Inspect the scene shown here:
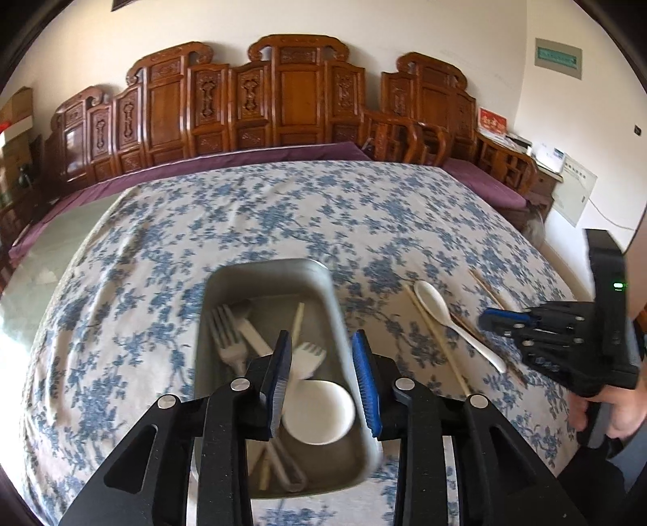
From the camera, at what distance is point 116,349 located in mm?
207

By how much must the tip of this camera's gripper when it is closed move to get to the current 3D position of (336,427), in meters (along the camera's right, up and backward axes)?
(0.010, -0.077, -0.029)

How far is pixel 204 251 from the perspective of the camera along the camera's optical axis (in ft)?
1.107

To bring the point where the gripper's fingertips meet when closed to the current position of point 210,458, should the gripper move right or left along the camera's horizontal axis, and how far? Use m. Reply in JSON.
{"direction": "left", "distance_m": 0.027}

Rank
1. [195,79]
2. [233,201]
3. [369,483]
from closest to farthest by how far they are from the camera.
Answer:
1. [369,483]
2. [233,201]
3. [195,79]

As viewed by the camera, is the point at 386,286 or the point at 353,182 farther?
the point at 353,182

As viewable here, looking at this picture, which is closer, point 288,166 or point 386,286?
point 386,286

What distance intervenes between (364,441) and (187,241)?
0.363 m

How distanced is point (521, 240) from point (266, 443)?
0.618 meters

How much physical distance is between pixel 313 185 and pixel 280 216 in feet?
0.492

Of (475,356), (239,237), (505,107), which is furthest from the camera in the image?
(505,107)

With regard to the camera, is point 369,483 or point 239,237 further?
point 239,237

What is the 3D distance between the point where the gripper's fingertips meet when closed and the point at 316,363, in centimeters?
8.9

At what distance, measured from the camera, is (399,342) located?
0.251 metres

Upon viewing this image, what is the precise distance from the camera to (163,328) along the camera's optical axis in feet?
0.784

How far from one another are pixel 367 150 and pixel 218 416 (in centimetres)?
123.5

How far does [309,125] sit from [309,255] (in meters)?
1.066

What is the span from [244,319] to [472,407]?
0.213m

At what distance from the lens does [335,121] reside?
111.9 cm

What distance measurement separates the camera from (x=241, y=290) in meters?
0.259

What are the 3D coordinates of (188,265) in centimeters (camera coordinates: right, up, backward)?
(-19.1, 1.4, -31.5)

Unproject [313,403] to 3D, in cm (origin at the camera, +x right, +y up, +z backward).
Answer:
(-0.7, -9.9, -17.6)

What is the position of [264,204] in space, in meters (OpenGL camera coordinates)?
(-0.109, 0.131, -0.442)

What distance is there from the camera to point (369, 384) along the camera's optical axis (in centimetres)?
8.1

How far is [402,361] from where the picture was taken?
234 mm

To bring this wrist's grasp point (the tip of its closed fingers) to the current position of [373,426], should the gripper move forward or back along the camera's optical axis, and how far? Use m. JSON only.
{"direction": "back", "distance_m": 0.065}

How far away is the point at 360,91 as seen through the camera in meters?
1.052
